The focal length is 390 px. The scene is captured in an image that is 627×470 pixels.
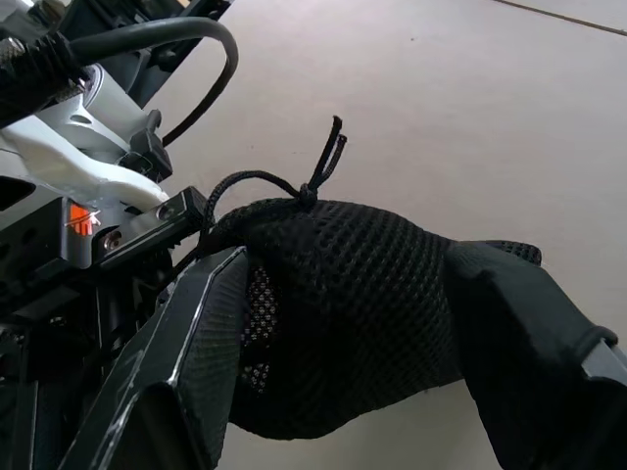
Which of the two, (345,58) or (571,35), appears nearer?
(571,35)

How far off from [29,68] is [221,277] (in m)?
0.06

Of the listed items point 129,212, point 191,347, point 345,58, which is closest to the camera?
point 191,347

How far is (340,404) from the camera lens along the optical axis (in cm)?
11.1

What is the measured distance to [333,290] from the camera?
0.10m

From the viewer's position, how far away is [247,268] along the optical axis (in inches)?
4.01

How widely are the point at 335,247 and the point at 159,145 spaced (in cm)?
10.8

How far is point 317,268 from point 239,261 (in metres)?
0.02

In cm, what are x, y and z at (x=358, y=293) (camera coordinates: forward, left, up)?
(10.7, -1.3, -1.6)

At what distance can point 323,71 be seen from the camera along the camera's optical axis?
33.8 centimetres

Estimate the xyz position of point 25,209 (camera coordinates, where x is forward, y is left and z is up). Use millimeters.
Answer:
(124, 92, 9)

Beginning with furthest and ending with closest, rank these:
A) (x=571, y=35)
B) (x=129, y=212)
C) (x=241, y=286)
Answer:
(x=571, y=35) > (x=129, y=212) > (x=241, y=286)

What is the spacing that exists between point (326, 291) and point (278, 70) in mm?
332

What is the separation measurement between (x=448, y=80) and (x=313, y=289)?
21.2 centimetres

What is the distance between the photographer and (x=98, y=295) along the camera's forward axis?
12.5cm

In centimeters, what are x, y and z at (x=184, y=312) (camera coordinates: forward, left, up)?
(6.8, 2.2, -1.3)

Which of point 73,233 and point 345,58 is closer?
point 73,233

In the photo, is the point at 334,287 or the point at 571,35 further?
the point at 571,35

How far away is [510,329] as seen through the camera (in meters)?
0.06

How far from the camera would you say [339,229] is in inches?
4.38

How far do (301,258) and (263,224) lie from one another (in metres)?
0.02

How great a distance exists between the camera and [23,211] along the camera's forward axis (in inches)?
4.91

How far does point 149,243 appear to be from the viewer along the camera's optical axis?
122 millimetres
